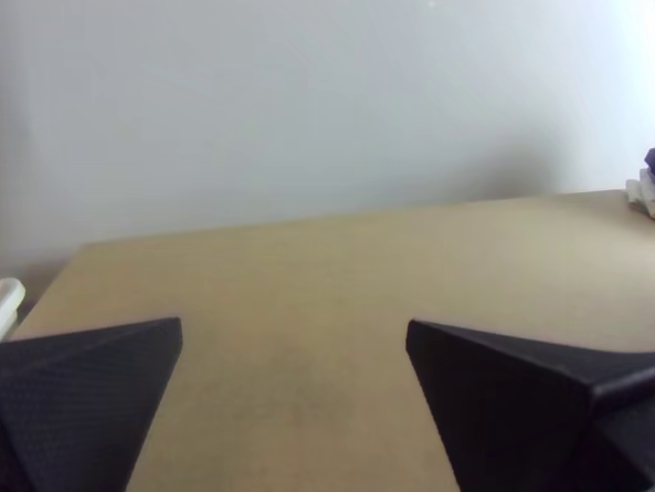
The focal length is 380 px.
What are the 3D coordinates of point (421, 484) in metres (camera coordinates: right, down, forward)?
(0.054, 0.131, 0.175)

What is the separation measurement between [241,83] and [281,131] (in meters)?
0.105

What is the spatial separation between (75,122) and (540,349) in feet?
2.277

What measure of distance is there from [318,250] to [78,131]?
1.529 ft

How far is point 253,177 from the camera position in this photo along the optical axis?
634 mm

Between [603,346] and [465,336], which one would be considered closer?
[465,336]

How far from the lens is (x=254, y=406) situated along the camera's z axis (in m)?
0.233

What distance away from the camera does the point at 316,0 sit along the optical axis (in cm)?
53.4

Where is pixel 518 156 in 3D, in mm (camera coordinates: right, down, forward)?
(419, -189, 739)

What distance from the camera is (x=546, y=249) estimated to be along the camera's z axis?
1.402ft

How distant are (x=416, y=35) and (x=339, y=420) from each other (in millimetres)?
629

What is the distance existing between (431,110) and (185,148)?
1.463 feet

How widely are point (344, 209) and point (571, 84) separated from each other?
2.053 ft

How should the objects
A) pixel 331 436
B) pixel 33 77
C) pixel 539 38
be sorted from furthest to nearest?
1. pixel 539 38
2. pixel 33 77
3. pixel 331 436

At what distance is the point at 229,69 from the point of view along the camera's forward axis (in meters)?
0.552

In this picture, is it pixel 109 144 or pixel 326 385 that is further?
pixel 109 144

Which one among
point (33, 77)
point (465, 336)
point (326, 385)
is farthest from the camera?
point (33, 77)

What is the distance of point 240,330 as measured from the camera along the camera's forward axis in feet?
1.012

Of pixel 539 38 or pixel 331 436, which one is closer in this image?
pixel 331 436

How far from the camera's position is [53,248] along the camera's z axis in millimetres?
601

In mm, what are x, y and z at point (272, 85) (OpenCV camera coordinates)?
(-87, -262, 579)

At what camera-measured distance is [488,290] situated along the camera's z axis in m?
0.353

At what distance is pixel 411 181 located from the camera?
705 mm
